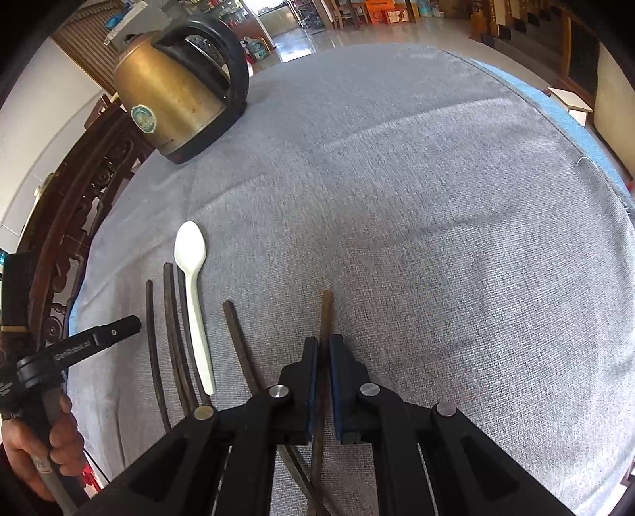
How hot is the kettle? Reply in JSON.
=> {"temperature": null, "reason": "can't tell from the photo"}
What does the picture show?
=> A black gripper reaches over a table covered in grey cloth, with dark sticks, a white spoon and a gold and black kettle on it, while a hand holds a black device at the left.
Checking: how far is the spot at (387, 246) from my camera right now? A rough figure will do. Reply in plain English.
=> Depth: 14 centimeters.
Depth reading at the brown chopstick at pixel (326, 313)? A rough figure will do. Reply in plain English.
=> Looks like 13 centimeters.
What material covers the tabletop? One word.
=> Cloth
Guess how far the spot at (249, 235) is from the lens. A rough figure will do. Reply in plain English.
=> 18 centimeters or so.
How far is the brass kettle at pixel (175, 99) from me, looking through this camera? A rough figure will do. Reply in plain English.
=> Depth: 20 centimeters.
